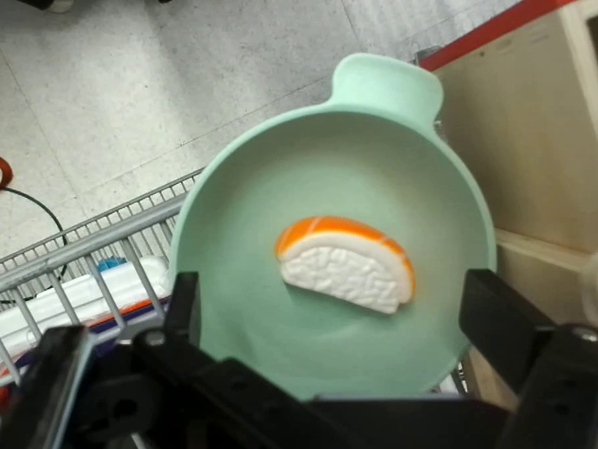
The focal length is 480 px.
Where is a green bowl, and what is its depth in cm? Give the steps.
Position in the image: (385, 151)
Edge pixels: (255, 127), (443, 379)
Size in pixels = √((443 − 255)² + (379 − 127)²) = 314 px
Physical size ≈ 11.6 cm
Depth = focal length × physical size ÷ size in pixels = 480 × 11.6 ÷ 314 = 17.7 cm
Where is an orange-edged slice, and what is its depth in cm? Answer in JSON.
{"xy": [343, 264], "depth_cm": 19.8}
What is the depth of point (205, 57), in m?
0.888
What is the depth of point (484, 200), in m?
0.181
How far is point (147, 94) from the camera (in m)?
0.898
